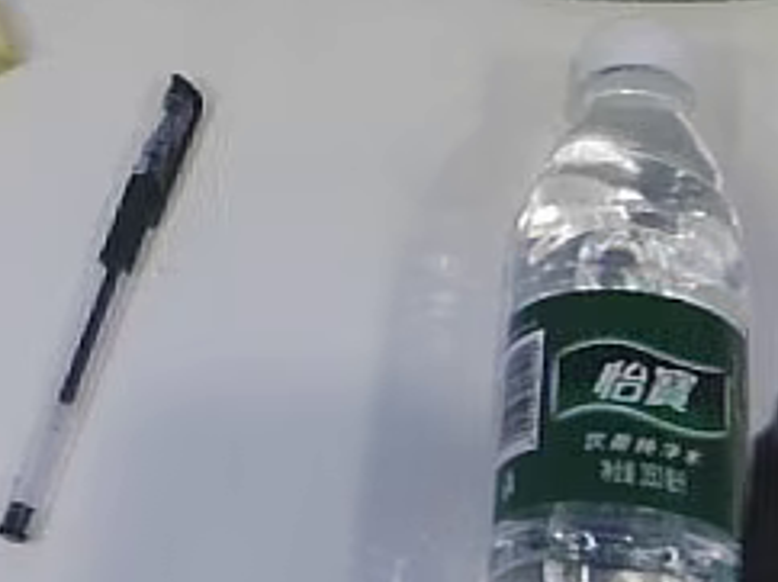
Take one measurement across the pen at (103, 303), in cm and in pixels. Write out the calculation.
Physical size: about 14.5 cm
Edge pixels: (9, 539), (190, 85)
Size in pixels = sqrt((190 - 9)^2 + (539 - 85)^2) = 489 px
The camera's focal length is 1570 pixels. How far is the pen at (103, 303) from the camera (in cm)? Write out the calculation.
Depth = focal length * physical size / size in pixels = 1570 * 14.5 / 489 = 46.6 cm
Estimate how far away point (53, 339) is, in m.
0.459
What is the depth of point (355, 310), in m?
0.450
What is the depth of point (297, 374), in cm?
44.2
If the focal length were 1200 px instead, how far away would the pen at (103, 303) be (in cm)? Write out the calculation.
Depth = focal length * physical size / size in pixels = 1200 * 14.5 / 489 = 35.6 cm
